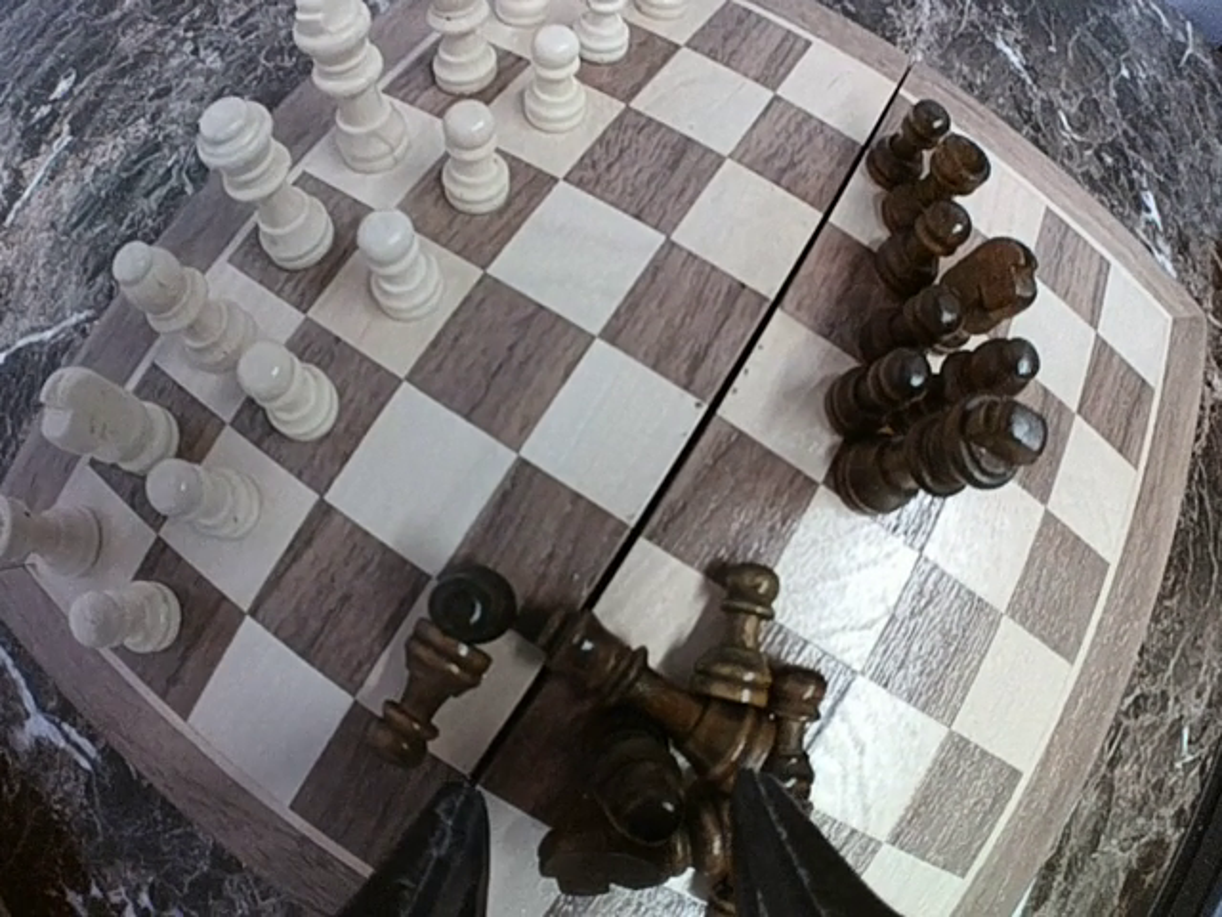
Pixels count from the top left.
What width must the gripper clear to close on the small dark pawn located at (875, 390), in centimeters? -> 1.0 cm
